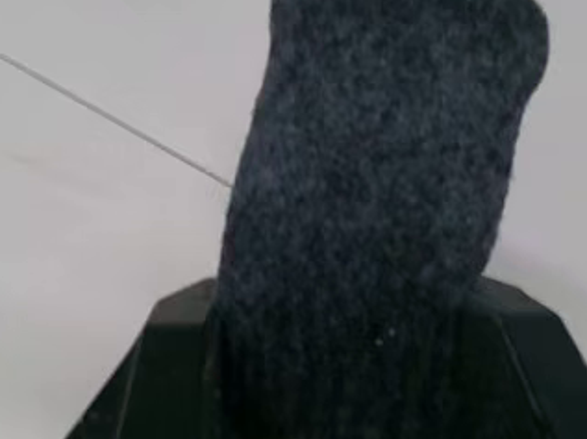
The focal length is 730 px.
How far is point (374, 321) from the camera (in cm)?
8.2
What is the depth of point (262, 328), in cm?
8.3
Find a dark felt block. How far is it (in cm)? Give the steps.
Location: (402, 75)
Edge pixels: (236, 183), (492, 241)
Size in the image = √((492 - 236)² + (241 - 183)²) = 262 px
Actual size ≈ 3.1 cm
Distance from the camera = focal length · actual size / size in the image = 730 · 3.1 / 262 = 8.6 cm
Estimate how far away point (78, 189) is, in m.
0.202
